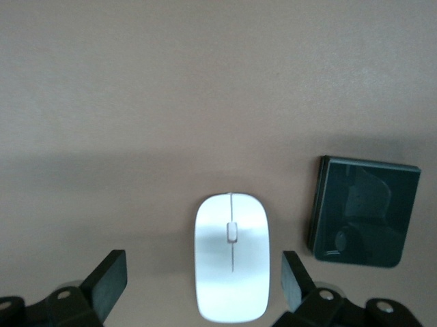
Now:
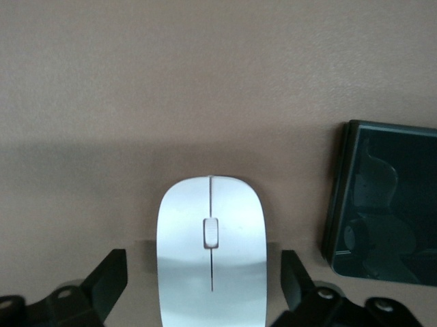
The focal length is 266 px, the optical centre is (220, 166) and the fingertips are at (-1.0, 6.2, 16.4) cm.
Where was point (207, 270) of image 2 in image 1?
[229, 257]
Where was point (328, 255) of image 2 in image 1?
[311, 248]
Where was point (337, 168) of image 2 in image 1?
[317, 187]
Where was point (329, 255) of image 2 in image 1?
[312, 247]
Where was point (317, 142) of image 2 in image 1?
[303, 169]
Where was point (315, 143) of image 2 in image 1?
[301, 170]
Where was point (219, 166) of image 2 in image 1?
[236, 186]
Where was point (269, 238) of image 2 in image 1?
[270, 236]
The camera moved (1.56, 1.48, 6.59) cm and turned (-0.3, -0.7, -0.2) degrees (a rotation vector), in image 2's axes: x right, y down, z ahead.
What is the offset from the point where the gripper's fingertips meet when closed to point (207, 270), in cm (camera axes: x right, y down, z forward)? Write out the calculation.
Match in image 1: (229, 257)
Lens distortion: small
Without the rotation = (229, 257) rotated by (0.3, 0.7, 0.2) degrees = (232, 256)
Disparity in x = 232 - 207 = 25 px
Pixels from centre = 232 - 220 = 12 px
Depth = (focal length * move right - pixels from centre * move ahead) / disparity = (266 * 1.56 - 12 * 6.59) / 25 = (414.96 - 79.08) / 25 = 335.88 / 25 = 13.4 cm
Right of the camera = (x - centre x) * depth / focal length = (207 - 220) * 13.4 / 266 = -0.7 cm
Down from the camera = (y - centre y) * depth / focal length = (270 - 166) * 13.4 / 266 = 5.2 cm
Offset = (right, down, depth) - fingertips = (-0.7, 5.2, 13.4) - (-1.0, 6.2, 16.4) = (0.3, -1.0, -3.0) cm
Would the fingertips close on that exact spot? maybe
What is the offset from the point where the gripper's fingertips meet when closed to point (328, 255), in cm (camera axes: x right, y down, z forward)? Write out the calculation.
Match in image 1: (311, 248)
Lens distortion: small, but the point shifts too little to triangulate reliably
Depth: about 14.5 cm
Right of the camera = (x - centre x) * depth / focal length = (328 - 220) * 14.5 / 266 = 5.9 cm
Down from the camera = (y - centre y) * depth / focal length = (255 - 166) * 14.5 / 266 = 4.9 cm
Offset = (right, down, depth) - fingertips = (5.9, 4.9, 14.5) - (-1.0, 6.2, 16.4) = (6.9, -1.3, -1.9) cm
Would the fingertips close on that exact spot? no
